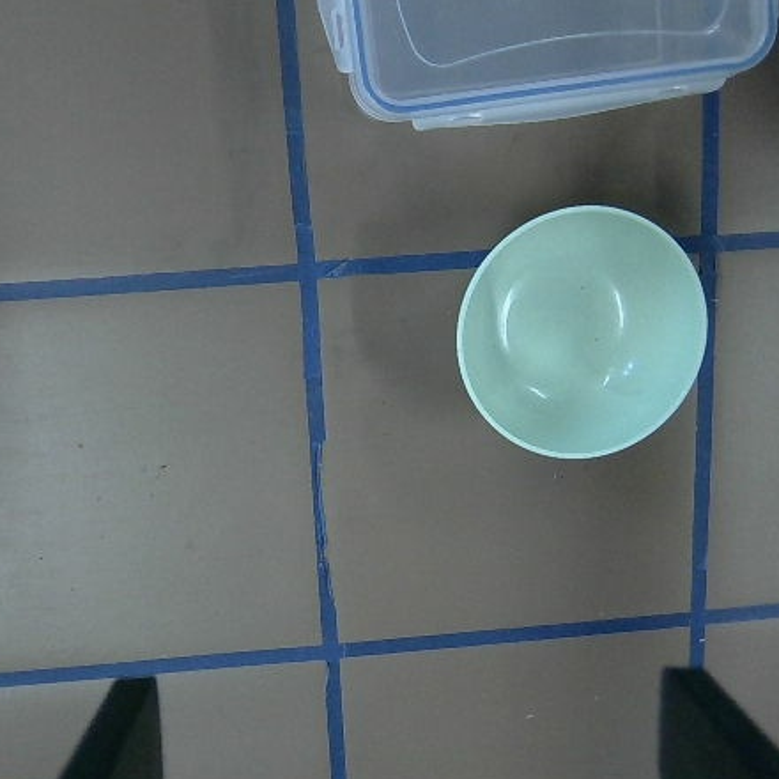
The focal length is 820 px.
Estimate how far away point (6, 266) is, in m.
0.47
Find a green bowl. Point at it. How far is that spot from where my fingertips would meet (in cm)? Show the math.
Where the fingertips would meet: pixel (404, 689), depth ≈ 16.0 cm
Green bowl: pixel (581, 321), depth ≈ 48.9 cm
Forward = object depth − fingertip depth = 48.9 − 16.0 = 32.9 cm
Right of the fingertips ≈ 13.0 cm
Down from the fingertips ≈ -10.0 cm
Total distance = √(forward² + right² + down²) = √(32.9² + 13.0² + (-10.0)²) = 36.8 cm
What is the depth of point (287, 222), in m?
0.47
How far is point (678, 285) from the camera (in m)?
0.45
